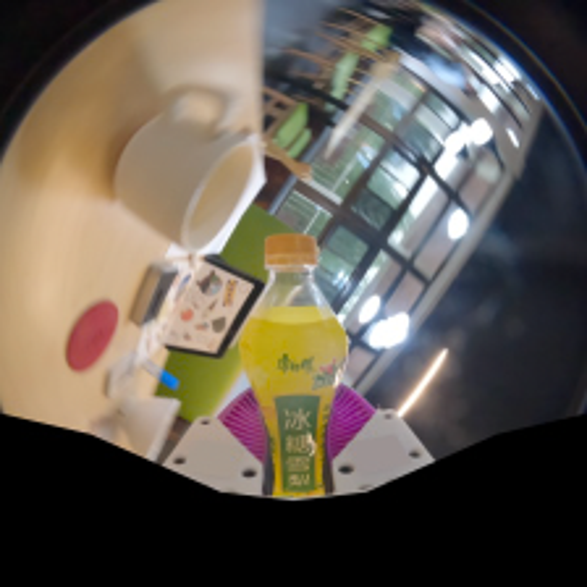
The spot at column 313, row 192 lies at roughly 9.1 ft from the camera.
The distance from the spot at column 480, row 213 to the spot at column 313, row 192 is 9.0 ft.
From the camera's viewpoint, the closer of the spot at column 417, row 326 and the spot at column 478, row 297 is the spot at column 478, row 297.
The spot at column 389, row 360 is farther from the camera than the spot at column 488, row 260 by 3.0 ft.
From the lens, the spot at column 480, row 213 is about 8.3 ft away.
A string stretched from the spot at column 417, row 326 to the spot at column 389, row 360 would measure 2.3 ft.
